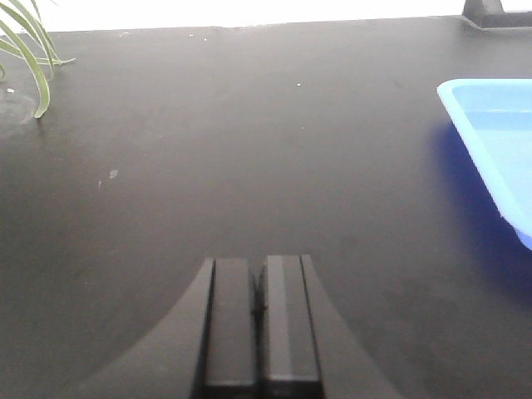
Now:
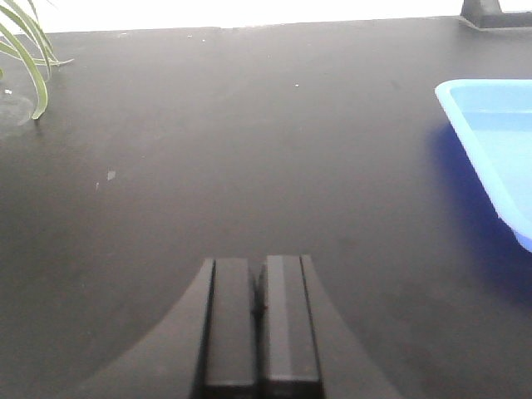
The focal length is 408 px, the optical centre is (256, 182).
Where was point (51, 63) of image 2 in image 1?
[53, 62]
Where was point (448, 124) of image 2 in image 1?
[450, 123]
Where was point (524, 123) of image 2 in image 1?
[527, 122]
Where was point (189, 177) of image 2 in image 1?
[190, 176]
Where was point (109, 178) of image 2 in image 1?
[111, 176]
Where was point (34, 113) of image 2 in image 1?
[36, 112]
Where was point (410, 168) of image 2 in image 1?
[411, 167]
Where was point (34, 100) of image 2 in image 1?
[36, 99]
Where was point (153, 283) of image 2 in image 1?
[154, 282]
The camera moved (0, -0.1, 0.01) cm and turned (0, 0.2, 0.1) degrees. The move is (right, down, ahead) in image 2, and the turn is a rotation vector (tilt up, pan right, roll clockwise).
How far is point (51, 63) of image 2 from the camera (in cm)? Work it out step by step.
In image 1: (53, 62)
Lens distortion: small
Without the rotation = (53, 62) rotated by (0, -0.2, -0.1) degrees = (51, 62)
Disparity in y = 62 - 63 = -1 px, too small to triangulate
Estimated depth ~ 64.4 cm
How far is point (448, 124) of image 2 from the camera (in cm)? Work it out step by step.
In image 1: (450, 123)
Lens distortion: small
Without the rotation = (450, 123) rotated by (0, -0.2, -0.1) degrees = (448, 123)
Disparity in y = 123 - 124 = -1 px, too small to triangulate
Estimated depth ~ 43.4 cm
